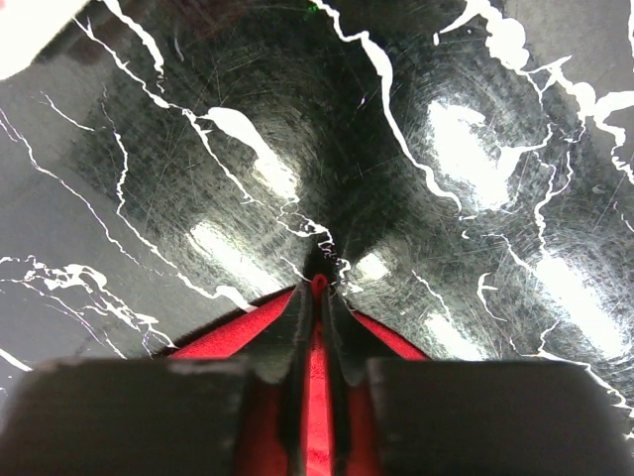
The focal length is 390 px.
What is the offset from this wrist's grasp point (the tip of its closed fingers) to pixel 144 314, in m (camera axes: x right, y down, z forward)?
(-0.078, 0.013, 0.024)

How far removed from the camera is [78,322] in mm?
183

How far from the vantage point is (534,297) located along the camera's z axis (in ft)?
0.469

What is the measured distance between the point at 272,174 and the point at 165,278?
0.069 meters

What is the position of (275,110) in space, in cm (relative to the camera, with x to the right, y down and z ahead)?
(-1.3, -3.8, 11.2)

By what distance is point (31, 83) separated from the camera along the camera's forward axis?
0.377 feet

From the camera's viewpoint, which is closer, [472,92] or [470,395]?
[470,395]

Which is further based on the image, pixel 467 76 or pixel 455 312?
pixel 455 312

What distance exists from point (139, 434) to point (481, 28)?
0.353 feet

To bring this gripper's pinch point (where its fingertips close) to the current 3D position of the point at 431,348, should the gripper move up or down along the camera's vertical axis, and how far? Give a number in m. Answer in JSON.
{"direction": "down", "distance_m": 0.026}

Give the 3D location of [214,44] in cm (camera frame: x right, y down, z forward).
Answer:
(-2.9, -5.3, 10.3)

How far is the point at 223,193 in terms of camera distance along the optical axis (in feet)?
0.430

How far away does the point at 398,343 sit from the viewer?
16.4 centimetres

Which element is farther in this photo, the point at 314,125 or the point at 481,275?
the point at 481,275

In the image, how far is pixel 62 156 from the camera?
0.129m

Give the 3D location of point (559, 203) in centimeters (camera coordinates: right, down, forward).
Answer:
(7.4, -1.2, 12.0)

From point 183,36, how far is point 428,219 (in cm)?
9.0

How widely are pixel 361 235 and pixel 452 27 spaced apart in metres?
0.067

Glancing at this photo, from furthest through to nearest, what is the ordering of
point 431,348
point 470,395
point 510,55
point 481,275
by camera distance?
point 431,348 > point 481,275 > point 510,55 > point 470,395

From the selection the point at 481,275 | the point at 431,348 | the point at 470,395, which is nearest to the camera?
the point at 470,395

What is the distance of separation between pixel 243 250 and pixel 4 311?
0.133 m

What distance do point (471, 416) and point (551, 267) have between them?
12.4 centimetres

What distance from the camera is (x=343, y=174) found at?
0.122 meters

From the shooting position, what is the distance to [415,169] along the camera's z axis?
11.8 cm

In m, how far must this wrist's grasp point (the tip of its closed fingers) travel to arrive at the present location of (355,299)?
0.016

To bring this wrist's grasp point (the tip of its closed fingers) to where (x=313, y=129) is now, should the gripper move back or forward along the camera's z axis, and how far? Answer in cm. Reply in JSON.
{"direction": "back", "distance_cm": 3.5}

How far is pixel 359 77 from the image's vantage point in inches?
4.11
